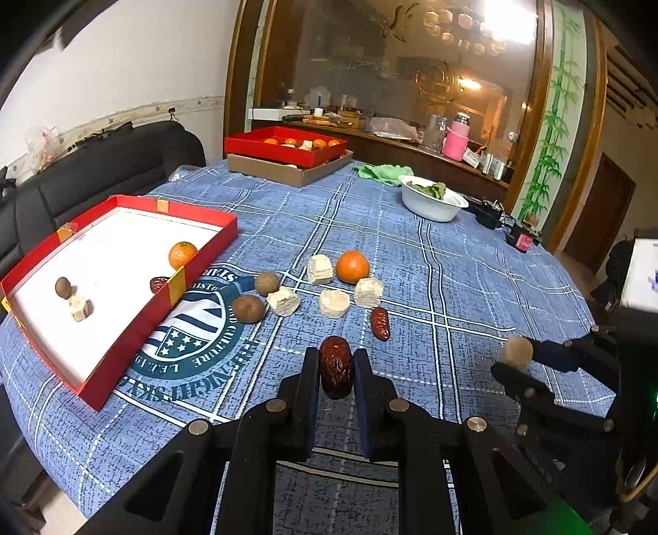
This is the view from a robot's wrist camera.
Question: Quick one: the tablecloth at pixel x=432, y=264 or the dark date at pixel x=337, y=366, which is farther out from the camera?
Answer: tablecloth

Question: What's the depth to the red tray at pixel x=123, y=354 (inches)? Digits only.
Answer: 5.5

Question: Estimate the distance from the camera to pixel x=133, y=213. I need it in inches. Digits only.
Answer: 11.9

Question: What's the range from the camera to pixel x=274, y=167 (inches)? Digits only.
Answer: 18.1

Question: Which object, pixel x=151, y=326 or pixel x=166, y=231, has more distance to the camera?
Answer: pixel x=166, y=231

